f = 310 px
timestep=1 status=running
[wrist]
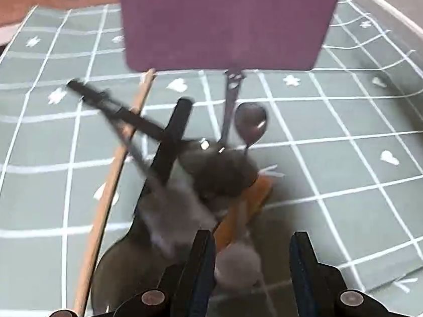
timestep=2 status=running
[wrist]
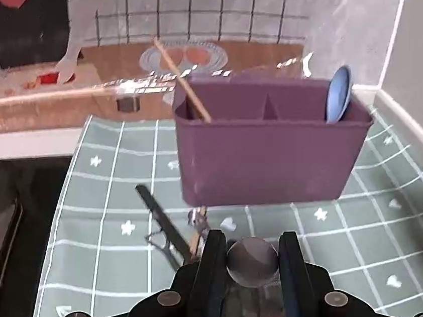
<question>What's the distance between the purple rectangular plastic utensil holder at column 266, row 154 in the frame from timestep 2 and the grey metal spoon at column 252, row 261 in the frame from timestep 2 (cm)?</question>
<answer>17.1cm.</answer>
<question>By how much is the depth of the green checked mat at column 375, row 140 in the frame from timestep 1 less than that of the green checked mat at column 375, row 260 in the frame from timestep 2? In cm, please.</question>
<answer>4.5cm.</answer>
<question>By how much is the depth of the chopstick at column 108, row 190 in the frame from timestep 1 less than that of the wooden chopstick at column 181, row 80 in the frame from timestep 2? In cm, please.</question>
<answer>13.1cm.</answer>
